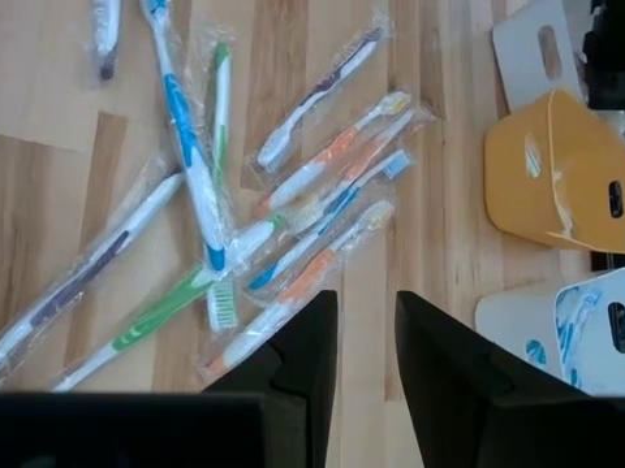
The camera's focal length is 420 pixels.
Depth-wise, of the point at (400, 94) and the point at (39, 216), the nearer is the point at (39, 216).
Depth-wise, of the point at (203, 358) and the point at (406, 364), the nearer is the point at (406, 364).
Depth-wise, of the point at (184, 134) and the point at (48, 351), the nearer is the point at (48, 351).
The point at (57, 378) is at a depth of 21 centimeters.
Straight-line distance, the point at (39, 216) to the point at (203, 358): 11 centimeters.
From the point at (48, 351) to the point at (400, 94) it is 31 centimeters.
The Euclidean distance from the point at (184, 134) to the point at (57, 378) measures 14 centimeters.
